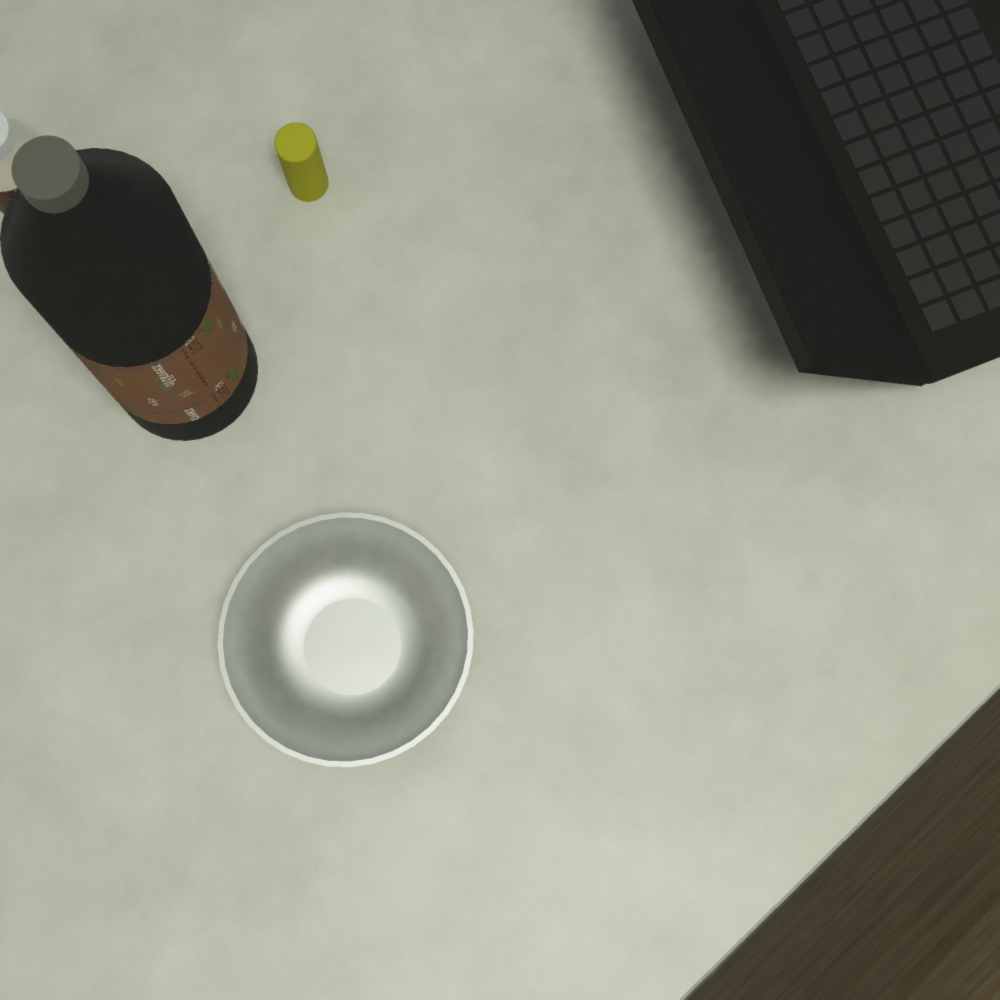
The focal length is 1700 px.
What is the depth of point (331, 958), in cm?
97.2
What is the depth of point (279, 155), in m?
1.010
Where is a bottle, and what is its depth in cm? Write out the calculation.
Location: (127, 286)
Edges: (63, 340), (191, 227)
Apparent size = √((191 - 63)² + (340 - 227)²) = 171 px
Actual size ≈ 8.7 cm
Distance = focal length · actual size / apparent size = 1700 · 8.7 / 171 = 86.5 cm
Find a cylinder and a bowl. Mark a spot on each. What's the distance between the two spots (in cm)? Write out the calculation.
Cylinder: pixel (301, 161), depth ≈ 101.0 cm
Bowl: pixel (345, 639), depth ≈ 100.7 cm
Offset across the image ≈ 28.4 cm
Depth offset = 101.0 - 100.7 = 0.3 cm
Total distance = √(offset across the image² + depth offset²) = √(28.4² + 0.3²) = 28.4 cm
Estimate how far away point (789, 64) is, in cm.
107.1
